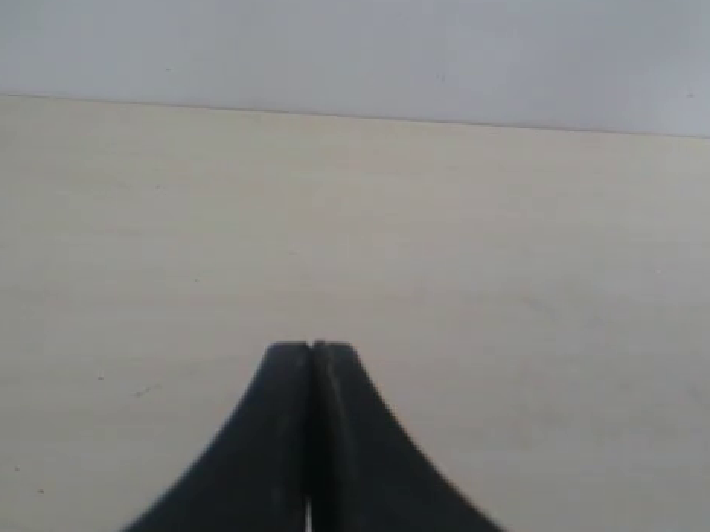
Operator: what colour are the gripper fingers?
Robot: black or very dark grey
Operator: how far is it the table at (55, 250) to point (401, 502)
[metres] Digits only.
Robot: 0.434
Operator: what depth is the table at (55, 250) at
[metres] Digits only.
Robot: 0.465
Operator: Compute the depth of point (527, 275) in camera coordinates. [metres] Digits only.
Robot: 0.516
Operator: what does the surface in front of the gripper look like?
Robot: it's a flat, mostly bare surface with a few small dark marks on it.
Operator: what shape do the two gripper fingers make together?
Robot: a wedge that narrows to a blunt tip
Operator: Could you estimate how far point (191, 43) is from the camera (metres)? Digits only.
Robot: 0.645
